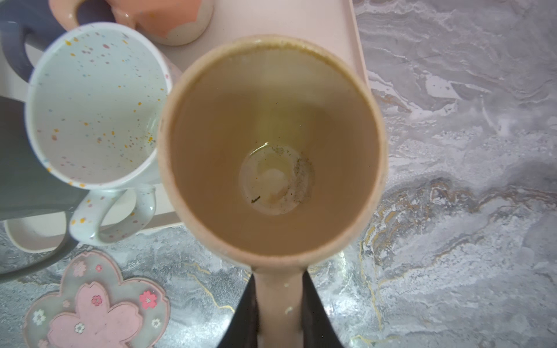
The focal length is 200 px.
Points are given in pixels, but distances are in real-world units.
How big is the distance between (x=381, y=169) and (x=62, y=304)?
1.059ft

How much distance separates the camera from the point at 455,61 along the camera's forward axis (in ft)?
0.647

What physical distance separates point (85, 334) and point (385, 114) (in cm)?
37.3

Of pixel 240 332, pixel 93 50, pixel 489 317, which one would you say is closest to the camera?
pixel 240 332

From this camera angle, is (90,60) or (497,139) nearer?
(90,60)

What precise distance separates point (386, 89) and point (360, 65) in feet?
0.118

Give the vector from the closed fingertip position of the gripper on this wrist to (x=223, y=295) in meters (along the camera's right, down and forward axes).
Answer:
(-0.056, 0.069, 0.103)

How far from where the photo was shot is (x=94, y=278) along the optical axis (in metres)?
0.203

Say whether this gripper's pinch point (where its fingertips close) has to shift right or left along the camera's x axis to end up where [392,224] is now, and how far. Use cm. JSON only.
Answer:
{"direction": "right", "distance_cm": 11.1}

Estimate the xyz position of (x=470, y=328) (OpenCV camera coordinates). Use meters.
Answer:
(0.180, 0.141, 0.185)

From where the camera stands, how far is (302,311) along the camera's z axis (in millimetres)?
67

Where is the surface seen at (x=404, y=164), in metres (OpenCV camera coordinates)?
(0.123, -0.005, 0.195)

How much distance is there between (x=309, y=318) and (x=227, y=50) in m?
0.091

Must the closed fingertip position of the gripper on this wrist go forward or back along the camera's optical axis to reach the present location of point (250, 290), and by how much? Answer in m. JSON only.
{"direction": "back", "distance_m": 0.023}

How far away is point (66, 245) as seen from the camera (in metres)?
0.163

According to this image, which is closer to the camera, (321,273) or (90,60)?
(90,60)

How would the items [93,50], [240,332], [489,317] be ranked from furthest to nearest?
[489,317]
[93,50]
[240,332]

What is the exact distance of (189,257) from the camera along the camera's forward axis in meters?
0.201

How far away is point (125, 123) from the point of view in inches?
6.96

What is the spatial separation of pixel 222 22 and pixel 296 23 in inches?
3.07

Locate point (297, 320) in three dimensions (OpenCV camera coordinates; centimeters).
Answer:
(0.6, 4.7, 6.5)

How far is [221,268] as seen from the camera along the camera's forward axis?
0.199 m

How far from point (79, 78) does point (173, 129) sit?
121 millimetres

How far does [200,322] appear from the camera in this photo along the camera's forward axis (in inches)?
7.77

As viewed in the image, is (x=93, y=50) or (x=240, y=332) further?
(x=93, y=50)

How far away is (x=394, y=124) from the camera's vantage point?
197 mm

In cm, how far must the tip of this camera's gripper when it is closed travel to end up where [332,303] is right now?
13.3
